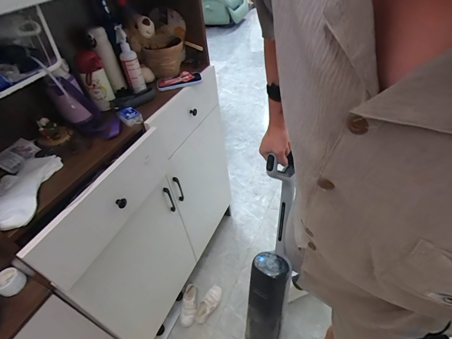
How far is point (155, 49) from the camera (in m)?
0.883
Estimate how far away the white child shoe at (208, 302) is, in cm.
132.5
